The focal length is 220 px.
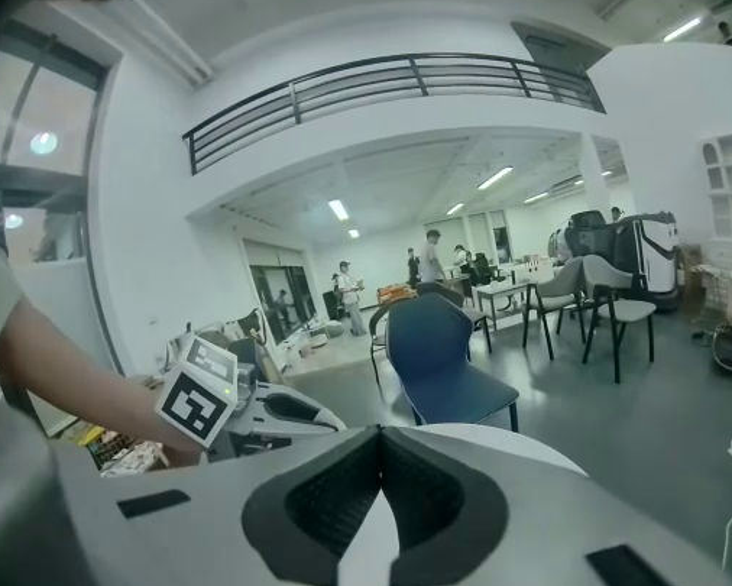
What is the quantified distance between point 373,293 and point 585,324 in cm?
465.5

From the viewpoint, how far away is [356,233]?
18.411ft

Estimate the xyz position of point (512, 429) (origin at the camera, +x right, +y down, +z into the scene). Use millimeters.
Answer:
(630, 576, 717)

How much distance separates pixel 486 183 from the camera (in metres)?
4.050

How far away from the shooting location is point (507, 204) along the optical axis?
5076mm

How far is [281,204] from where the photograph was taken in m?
3.682

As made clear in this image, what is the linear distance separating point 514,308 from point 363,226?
13.486 feet

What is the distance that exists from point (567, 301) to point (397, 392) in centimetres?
177.6

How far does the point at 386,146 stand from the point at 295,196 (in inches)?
72.36

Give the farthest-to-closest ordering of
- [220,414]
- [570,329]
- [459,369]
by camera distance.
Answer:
[570,329] → [459,369] → [220,414]

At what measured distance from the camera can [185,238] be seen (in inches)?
92.37

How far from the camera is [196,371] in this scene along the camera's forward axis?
167 millimetres

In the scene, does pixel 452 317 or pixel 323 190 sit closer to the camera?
pixel 452 317

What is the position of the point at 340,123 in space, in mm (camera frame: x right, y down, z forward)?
(-297, -1868, 2134)

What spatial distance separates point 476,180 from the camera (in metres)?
4.421

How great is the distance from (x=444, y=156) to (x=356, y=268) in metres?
3.419

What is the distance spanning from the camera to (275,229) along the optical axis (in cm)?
486.8

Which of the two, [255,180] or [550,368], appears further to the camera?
[255,180]

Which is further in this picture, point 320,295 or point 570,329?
point 320,295

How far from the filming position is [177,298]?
206.9cm

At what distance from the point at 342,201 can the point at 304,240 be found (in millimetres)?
2776

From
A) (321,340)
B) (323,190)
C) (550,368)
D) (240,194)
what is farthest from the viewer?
(321,340)

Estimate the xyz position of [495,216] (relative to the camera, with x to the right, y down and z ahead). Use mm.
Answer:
(3447, -2145, 5264)
